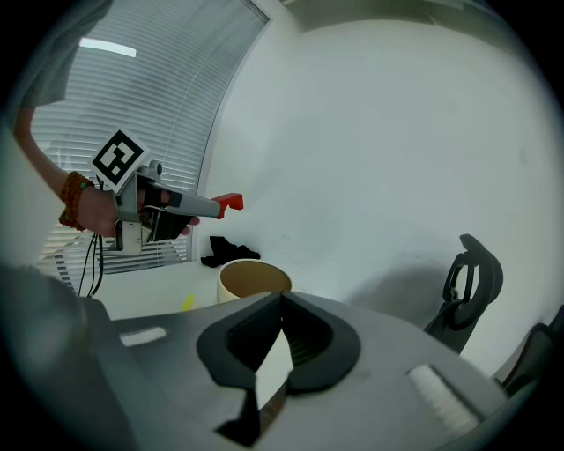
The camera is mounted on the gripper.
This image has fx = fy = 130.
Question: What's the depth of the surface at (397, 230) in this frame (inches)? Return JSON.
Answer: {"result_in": 15.0}

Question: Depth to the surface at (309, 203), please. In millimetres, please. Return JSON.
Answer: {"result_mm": 560}

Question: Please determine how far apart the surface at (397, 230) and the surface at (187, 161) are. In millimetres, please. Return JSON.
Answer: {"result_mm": 857}

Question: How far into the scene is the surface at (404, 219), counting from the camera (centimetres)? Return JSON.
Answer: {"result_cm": 36.7}

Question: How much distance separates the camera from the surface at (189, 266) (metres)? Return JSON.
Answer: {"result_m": 0.517}

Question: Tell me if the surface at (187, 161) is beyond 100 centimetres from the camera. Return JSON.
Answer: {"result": false}

